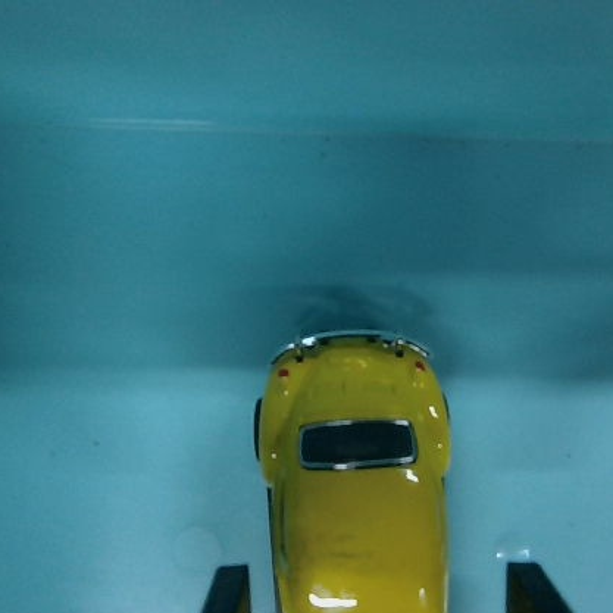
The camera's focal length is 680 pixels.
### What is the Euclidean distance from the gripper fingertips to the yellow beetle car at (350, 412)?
Approximately 4 cm.

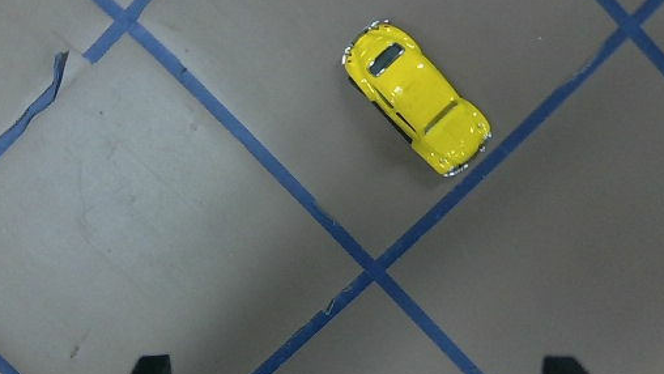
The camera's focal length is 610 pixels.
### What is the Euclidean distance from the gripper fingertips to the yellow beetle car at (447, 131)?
Approximately 25 cm.

